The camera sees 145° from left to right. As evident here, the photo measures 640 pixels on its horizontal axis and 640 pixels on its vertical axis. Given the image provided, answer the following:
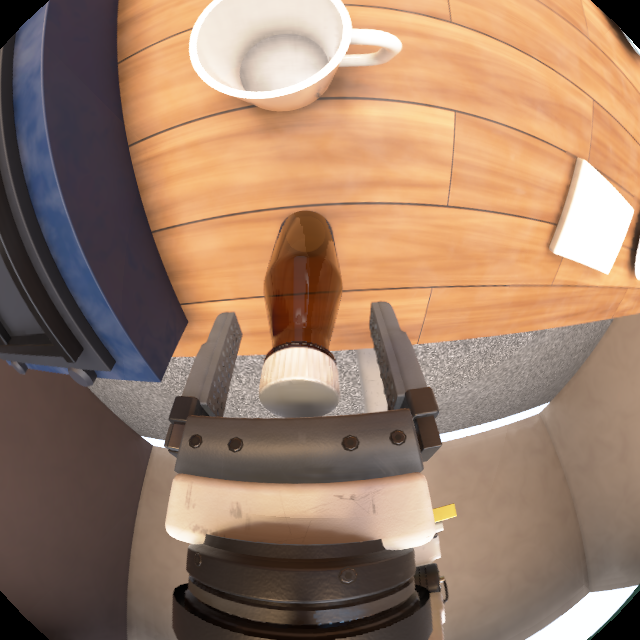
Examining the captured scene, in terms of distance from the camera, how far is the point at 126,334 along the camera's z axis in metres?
0.18

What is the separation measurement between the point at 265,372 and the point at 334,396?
2.9cm

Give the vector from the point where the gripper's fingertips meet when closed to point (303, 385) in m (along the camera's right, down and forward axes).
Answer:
(0.003, 0.025, -0.038)

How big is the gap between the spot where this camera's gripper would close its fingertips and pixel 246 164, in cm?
15.9

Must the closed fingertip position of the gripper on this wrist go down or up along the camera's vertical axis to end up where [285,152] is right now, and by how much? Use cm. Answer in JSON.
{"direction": "up", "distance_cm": 14.4}

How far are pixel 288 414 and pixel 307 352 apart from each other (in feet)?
0.10

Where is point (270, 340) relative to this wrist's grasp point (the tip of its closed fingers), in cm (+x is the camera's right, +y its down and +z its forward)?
(-5.7, 2.8, 20.0)

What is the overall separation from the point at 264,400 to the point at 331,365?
0.103ft

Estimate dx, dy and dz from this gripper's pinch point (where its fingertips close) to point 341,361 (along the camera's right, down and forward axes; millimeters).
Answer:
(144, 262, 1442)

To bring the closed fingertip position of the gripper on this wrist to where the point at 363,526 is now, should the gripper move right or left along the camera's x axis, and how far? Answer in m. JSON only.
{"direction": "right", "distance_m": 0.019}

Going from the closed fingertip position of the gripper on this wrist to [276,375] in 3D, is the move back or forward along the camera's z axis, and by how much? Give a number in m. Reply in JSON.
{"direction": "back", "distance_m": 0.037}

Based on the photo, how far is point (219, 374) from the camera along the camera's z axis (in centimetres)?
9.9

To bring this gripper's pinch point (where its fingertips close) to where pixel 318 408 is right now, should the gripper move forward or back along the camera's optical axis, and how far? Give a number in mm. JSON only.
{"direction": "back", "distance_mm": 26}

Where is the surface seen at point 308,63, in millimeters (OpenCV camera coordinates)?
(-9, -203, 126)

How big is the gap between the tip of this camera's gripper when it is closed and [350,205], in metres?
0.14

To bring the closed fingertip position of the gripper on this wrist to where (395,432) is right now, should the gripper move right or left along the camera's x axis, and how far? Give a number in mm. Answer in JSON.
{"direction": "right", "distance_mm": 29}

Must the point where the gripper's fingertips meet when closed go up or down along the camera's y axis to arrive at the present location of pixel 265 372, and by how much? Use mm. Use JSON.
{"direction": "down", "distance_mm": 22}

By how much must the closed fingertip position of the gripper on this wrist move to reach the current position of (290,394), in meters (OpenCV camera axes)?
(-0.003, 0.030, -0.034)

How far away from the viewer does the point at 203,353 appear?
0.335ft

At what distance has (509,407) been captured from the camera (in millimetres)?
2361
